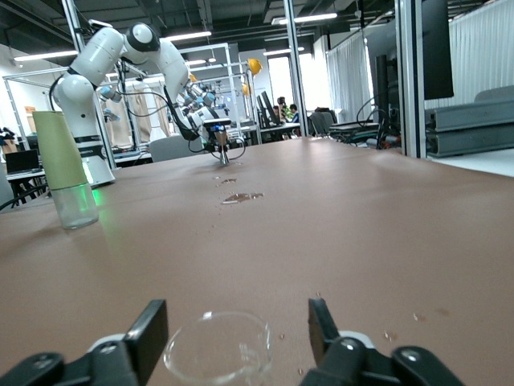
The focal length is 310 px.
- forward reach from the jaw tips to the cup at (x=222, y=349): 5.0 centimetres
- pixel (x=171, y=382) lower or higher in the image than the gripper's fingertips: lower
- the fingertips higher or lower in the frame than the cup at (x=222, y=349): higher
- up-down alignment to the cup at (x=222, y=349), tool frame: 5.7 centimetres down
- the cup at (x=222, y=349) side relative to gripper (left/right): left
